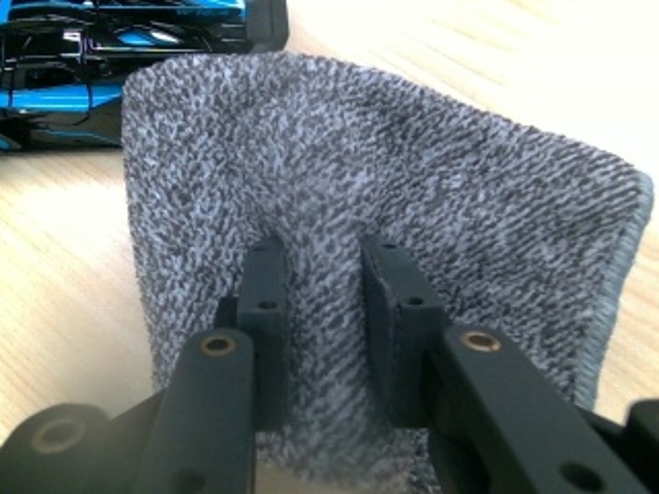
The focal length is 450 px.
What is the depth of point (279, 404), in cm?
7.1
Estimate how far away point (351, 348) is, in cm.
8.3
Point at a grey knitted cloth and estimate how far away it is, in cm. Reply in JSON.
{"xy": [382, 206], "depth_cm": 9.1}
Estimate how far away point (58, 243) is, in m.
0.148
